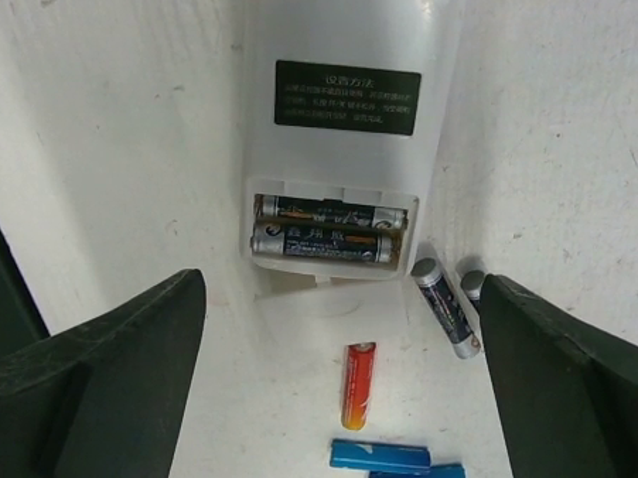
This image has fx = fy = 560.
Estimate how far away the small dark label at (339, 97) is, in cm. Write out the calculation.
Physical size ≈ 3.6 cm
Endpoints: (276, 92), (416, 104)
Size in the image = √((416 - 276)² + (104 - 92)²) = 141 px
Depth = focal length · physical size / size in the image = 560 · 3.6 / 141 = 14.3 cm
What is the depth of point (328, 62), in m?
0.14
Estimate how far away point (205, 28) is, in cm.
15.2
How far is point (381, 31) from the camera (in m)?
0.14
